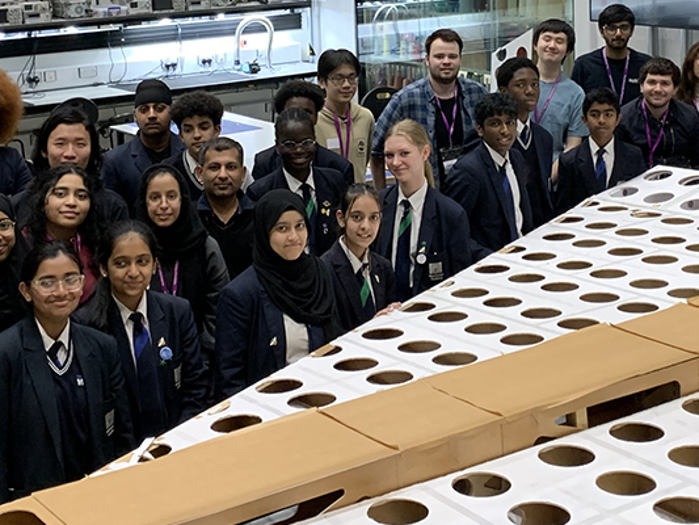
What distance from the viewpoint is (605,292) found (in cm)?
302

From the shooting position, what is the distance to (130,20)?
441 inches

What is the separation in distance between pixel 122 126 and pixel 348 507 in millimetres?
7479

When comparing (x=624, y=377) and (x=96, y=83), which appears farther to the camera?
(x=96, y=83)

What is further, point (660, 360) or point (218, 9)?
point (218, 9)

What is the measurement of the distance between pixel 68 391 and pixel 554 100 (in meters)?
3.42

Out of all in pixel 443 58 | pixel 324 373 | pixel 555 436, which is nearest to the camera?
pixel 555 436

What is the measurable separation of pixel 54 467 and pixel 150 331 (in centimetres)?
48

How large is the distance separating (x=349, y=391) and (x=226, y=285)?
4.23 feet

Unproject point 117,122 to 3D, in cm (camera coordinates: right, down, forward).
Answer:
(-174, -105, 974)

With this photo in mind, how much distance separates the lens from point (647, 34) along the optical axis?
850cm

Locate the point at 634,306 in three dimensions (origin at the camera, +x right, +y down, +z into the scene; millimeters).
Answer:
(639, 99, 2903)

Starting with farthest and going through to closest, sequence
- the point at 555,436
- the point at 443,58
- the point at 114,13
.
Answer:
the point at 114,13 → the point at 443,58 → the point at 555,436

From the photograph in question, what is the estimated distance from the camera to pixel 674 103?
526 centimetres

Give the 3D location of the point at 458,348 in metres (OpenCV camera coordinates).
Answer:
(0.23, 0.18, 2.69)

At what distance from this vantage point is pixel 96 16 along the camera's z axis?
11.2 metres

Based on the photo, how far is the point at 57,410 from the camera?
301cm

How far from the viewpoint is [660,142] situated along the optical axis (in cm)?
524

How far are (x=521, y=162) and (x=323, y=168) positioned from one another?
719mm

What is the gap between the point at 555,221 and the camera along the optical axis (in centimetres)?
376

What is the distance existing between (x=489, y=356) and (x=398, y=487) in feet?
2.17

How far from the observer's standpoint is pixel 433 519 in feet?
6.18

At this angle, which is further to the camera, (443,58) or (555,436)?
(443,58)
